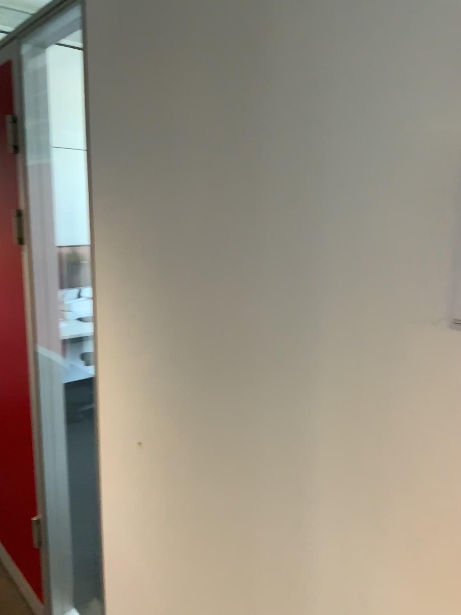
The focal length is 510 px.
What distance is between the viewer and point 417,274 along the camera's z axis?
65 centimetres

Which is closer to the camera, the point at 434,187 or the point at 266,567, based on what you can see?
the point at 434,187

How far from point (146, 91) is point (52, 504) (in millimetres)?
1512

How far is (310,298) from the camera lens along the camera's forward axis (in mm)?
806

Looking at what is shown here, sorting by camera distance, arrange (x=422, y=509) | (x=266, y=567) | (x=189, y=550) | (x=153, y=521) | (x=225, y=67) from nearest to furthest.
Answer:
1. (x=422, y=509)
2. (x=225, y=67)
3. (x=266, y=567)
4. (x=189, y=550)
5. (x=153, y=521)

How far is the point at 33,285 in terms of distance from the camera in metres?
1.82

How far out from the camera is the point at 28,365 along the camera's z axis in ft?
6.30

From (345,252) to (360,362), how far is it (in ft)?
0.53

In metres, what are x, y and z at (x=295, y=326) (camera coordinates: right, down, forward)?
(0.11, 0.04, 0.84)

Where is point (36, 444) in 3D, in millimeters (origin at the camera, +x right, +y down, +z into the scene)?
(-740, 549, 1962)

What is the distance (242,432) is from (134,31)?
882 millimetres

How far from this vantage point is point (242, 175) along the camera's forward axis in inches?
35.3

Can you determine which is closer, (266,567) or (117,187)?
(266,567)

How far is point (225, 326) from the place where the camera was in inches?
38.2

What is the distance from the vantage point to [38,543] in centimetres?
203

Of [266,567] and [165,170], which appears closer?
[266,567]

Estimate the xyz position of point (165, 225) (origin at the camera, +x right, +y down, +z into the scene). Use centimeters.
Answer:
(-14, -16, 109)

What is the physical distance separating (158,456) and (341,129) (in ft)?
2.79

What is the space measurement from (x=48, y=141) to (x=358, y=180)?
1.33 meters

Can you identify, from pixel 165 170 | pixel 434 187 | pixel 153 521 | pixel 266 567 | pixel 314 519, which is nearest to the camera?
pixel 434 187

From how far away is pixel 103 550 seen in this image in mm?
1535

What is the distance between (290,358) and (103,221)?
685 mm

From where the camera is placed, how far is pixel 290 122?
801 mm
